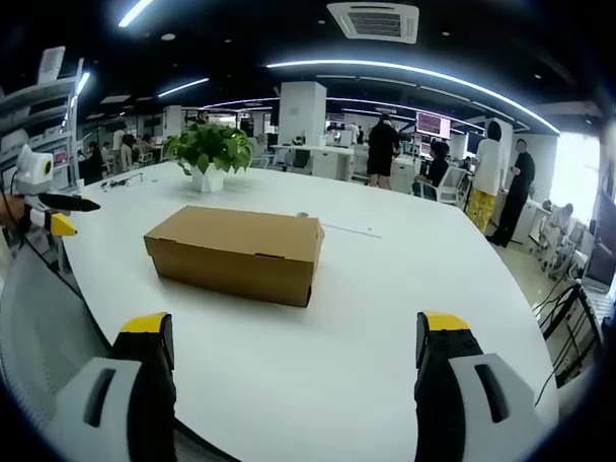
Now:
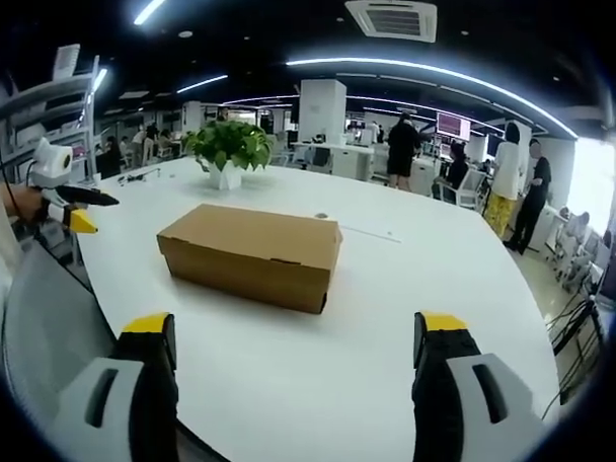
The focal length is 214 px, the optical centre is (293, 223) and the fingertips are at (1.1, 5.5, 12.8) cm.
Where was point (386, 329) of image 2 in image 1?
[373, 321]
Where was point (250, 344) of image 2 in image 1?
[240, 340]
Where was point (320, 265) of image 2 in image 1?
[304, 258]
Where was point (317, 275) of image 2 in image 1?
[301, 268]
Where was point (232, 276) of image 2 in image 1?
[219, 273]
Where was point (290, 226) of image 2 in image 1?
[273, 223]
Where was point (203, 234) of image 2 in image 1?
[189, 233]
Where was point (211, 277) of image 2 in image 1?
[198, 275]
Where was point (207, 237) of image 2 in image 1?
[192, 236]
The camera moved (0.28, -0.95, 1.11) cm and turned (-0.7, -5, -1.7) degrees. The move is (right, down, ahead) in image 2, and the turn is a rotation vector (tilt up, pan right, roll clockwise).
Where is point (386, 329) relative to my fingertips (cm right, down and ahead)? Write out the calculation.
In image 1: (373, 321)
Lens distortion: too large to triangulate
Depth by eye ≈ 27.1 cm
Right of the camera ≈ 14.0 cm
Down from the camera ≈ 16.1 cm
Offset = (right, down, depth) - fingertips = (14.0, 16.1, 27.1) - (1.1, 5.5, 12.8) = (12.9, 10.6, 14.3) cm
Would the fingertips close on that exact spot? no
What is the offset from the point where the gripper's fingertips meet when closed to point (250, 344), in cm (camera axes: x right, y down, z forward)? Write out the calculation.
In image 1: (240, 340)
Lens distortion: too large to triangulate
Depth by eye ≈ 24.7 cm
Right of the camera ≈ -5.7 cm
Down from the camera ≈ 16.2 cm
Offset = (right, down, depth) - fingertips = (-5.7, 16.2, 24.7) - (1.1, 5.5, 12.8) = (-6.8, 10.7, 11.9) cm
Would the fingertips close on that exact spot? no
